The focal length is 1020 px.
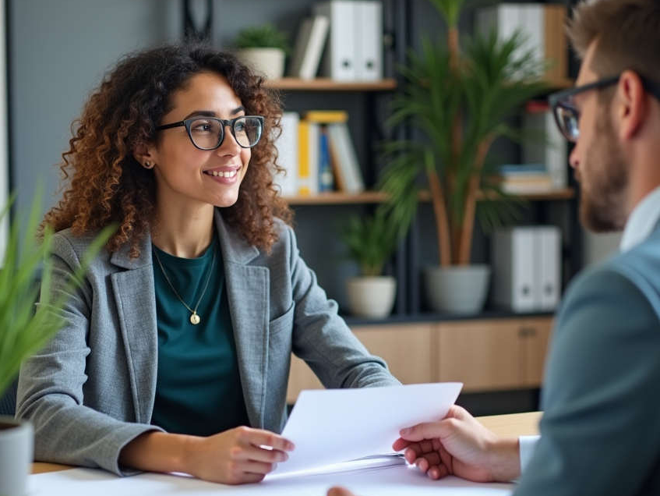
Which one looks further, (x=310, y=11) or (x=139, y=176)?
(x=310, y=11)

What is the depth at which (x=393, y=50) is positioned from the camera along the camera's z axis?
3.99 metres

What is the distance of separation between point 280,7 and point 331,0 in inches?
8.7

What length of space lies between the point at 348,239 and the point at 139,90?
1.98 meters

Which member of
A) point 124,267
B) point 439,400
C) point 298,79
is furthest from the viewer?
point 298,79

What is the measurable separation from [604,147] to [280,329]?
3.37 feet

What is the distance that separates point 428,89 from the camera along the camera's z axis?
4.03m

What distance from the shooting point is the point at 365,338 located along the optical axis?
3842 millimetres

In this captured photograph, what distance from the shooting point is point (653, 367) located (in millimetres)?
901

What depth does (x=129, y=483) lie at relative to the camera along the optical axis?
1422mm

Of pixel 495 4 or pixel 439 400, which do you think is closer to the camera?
pixel 439 400

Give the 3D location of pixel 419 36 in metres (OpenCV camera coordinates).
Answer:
(0.37, -0.87, 4.20)

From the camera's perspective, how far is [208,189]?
204 cm

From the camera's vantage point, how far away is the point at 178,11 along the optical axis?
390 centimetres

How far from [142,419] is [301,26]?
8.11 ft

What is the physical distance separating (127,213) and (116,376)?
13.2 inches

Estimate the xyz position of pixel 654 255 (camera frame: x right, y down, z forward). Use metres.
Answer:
(0.30, 0.01, 0.96)

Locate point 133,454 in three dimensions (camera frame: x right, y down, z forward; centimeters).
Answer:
(-29, 30, 150)

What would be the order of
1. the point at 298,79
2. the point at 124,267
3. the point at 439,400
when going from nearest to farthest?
the point at 439,400 < the point at 124,267 < the point at 298,79

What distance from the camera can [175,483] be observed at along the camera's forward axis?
142 cm

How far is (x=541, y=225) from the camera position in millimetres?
4539

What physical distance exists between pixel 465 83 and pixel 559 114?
261 cm

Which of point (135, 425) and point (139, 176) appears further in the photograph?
point (139, 176)
